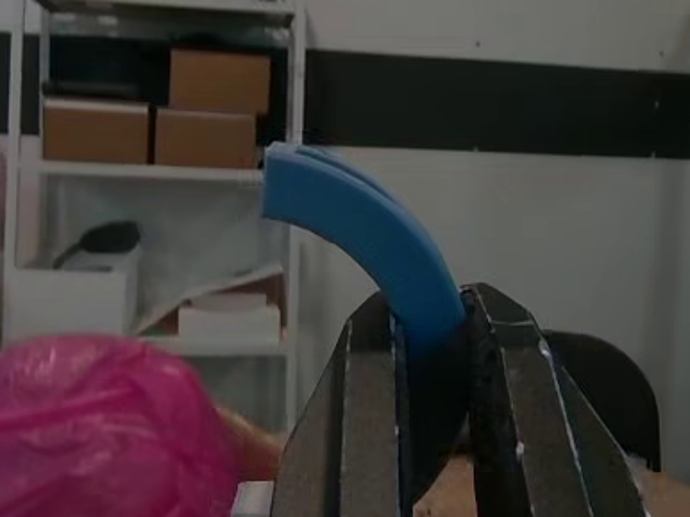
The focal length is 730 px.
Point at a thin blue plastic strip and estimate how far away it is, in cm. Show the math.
Location: (313, 195)
Edges: (269, 148), (453, 328)
Span in pixels = √((453 - 269)² + (328 - 148)²) = 257 px
Real span ≈ 3.3 cm
Depth = focal length × real span / span in pixels = 730 × 3.3 / 257 = 9.4 cm
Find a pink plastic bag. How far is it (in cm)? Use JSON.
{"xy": [75, 464], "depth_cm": 19.3}
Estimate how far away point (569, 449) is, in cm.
7.0
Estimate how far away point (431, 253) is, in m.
0.092
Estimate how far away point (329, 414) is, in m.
0.080
